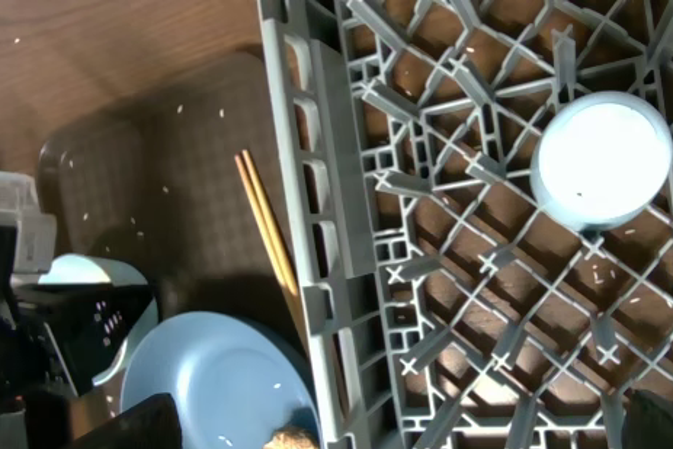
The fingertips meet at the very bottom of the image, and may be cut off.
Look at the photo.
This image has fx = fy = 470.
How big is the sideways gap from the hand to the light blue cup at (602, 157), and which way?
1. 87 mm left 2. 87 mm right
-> 2. 87 mm right
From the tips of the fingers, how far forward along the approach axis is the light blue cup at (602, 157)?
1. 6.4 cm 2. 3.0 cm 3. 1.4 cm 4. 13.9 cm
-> 4. 13.9 cm
